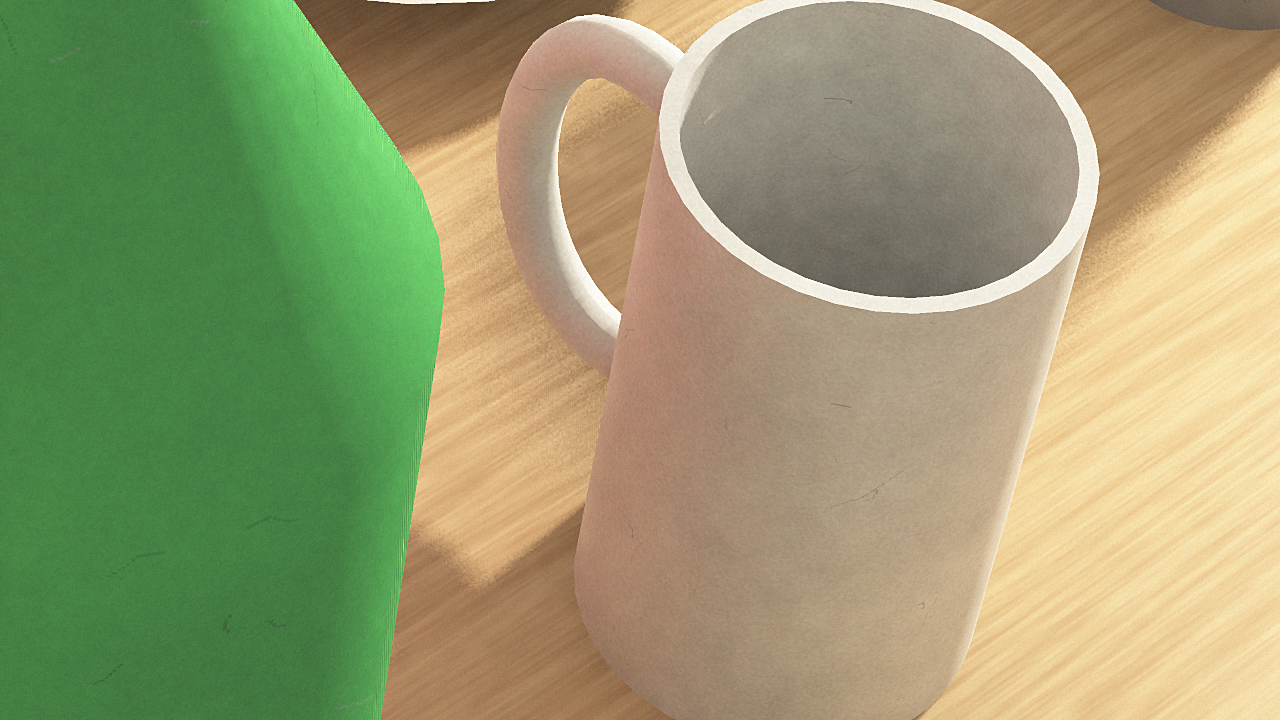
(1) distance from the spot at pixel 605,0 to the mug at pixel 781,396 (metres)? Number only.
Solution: 0.184
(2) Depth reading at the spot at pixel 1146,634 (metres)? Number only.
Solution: 0.890
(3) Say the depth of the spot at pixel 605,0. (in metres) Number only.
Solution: 0.971
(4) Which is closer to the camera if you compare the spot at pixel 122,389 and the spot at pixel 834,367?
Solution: spot at pixel 122,389
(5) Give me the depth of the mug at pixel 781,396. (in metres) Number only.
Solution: 0.803
